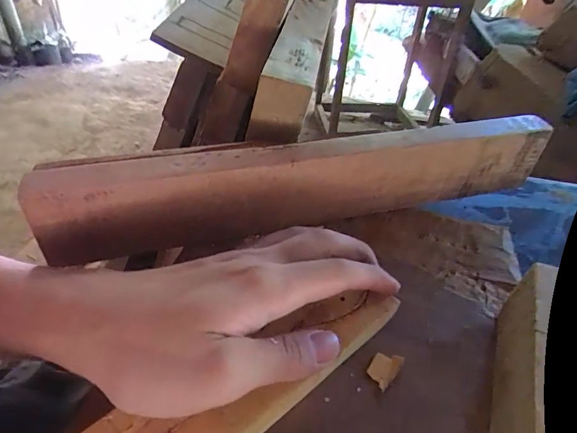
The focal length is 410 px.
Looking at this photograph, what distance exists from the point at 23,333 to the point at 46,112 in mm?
2028

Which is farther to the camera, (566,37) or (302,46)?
(566,37)

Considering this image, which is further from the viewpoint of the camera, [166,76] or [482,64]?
[166,76]

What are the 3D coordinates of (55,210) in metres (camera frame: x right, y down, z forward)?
(-0.125, -0.003, 0.220)

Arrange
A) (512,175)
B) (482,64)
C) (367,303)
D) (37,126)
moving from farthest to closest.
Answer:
1. (37,126)
2. (482,64)
3. (512,175)
4. (367,303)

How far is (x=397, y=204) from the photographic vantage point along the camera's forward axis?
299 millimetres

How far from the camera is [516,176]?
1.049 ft

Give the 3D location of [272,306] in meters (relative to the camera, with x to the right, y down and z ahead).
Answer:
(-0.007, 0.039, 0.176)

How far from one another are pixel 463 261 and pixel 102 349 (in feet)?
0.730

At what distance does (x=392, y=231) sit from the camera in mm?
289

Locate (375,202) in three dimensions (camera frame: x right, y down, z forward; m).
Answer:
(0.062, -0.010, 0.289)

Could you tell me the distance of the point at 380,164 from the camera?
26.9cm

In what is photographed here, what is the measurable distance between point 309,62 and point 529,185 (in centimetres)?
24.2

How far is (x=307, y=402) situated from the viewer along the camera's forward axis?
0.199 metres

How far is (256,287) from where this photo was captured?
0.176 meters

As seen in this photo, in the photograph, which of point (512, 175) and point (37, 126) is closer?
point (512, 175)

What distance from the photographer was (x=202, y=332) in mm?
161

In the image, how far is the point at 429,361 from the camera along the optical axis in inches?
8.62

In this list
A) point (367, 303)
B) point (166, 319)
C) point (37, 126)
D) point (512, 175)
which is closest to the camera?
point (166, 319)

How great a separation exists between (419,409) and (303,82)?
20.6cm

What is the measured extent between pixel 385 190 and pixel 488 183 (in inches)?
3.64

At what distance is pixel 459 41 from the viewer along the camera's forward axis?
161.3cm

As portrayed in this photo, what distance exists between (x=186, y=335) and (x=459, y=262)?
0.627 ft
